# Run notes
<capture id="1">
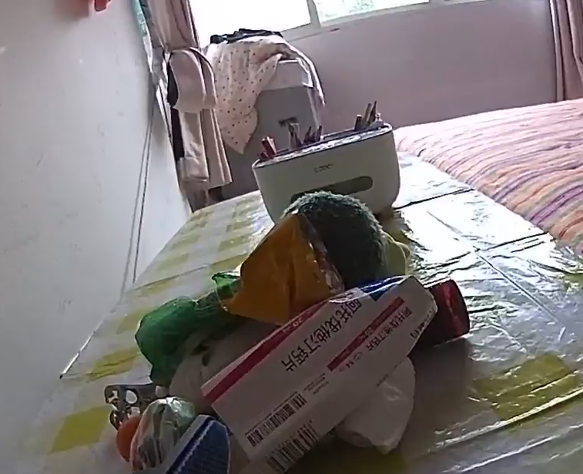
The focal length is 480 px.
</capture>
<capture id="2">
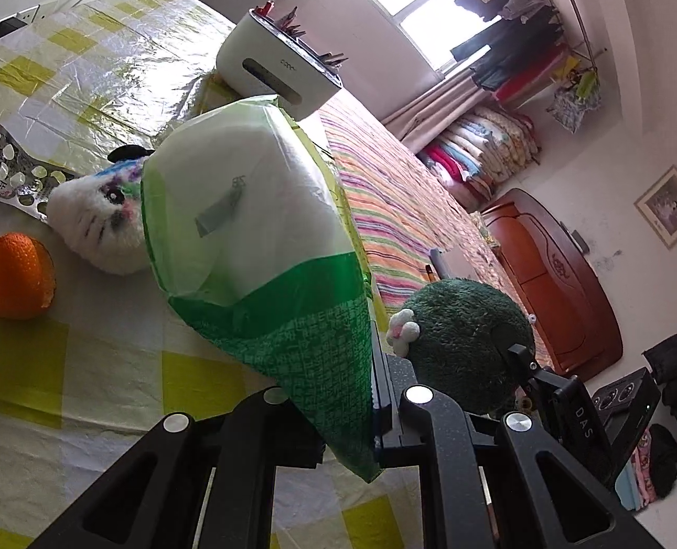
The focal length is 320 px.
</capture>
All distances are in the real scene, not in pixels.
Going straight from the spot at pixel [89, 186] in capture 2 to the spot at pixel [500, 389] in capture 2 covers 27.5 cm.
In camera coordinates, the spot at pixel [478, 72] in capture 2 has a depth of 212.8 cm.
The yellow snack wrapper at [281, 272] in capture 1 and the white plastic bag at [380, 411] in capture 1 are 10.2 cm apart.
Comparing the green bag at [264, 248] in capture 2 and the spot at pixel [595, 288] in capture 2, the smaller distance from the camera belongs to the green bag at [264, 248] in capture 2.
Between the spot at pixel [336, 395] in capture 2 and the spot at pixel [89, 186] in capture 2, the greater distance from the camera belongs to the spot at pixel [89, 186] in capture 2.
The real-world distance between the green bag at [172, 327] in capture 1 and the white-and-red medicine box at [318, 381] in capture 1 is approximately 12.8 cm.
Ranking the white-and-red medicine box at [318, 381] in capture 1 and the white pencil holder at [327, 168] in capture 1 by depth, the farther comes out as the white pencil holder.
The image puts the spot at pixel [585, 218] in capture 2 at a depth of 201.8 cm.
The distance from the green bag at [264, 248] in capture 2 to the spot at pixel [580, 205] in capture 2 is 288.8 cm.
